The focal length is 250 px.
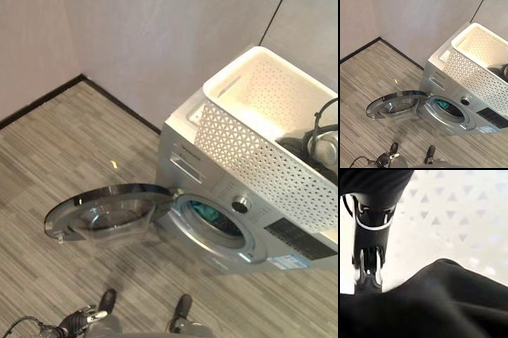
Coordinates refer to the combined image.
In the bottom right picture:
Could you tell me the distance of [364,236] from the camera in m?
0.104

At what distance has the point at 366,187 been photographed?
0.076m

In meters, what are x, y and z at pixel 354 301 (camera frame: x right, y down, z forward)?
(-0.025, 0.018, 0.090)

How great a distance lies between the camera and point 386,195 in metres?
0.082

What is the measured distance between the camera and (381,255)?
11.1 cm

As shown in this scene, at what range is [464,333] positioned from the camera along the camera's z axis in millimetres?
90

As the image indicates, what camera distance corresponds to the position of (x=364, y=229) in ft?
0.330

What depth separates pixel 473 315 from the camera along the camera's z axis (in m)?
0.107

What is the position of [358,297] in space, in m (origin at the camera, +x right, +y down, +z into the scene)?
(-0.024, 0.017, 0.093)

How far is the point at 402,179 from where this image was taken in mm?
80

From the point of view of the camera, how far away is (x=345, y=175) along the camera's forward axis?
0.230 ft

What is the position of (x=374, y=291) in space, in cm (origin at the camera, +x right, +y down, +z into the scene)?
(-2.3, 1.8, 11.7)
